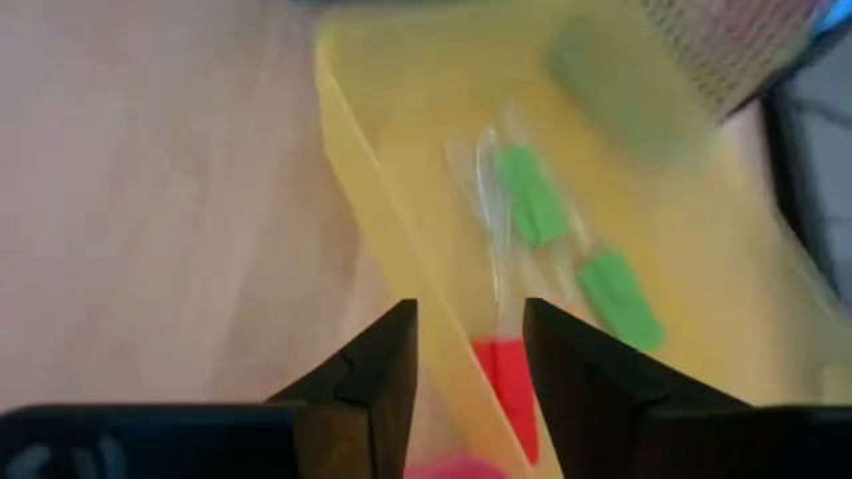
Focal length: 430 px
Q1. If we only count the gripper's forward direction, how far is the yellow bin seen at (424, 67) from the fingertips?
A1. 14.2 cm

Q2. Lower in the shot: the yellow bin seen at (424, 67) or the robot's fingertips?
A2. The robot's fingertips

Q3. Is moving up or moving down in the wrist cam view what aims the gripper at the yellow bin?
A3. Up

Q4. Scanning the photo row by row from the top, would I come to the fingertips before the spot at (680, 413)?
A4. Yes

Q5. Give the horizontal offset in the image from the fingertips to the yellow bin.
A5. 1.3 cm left

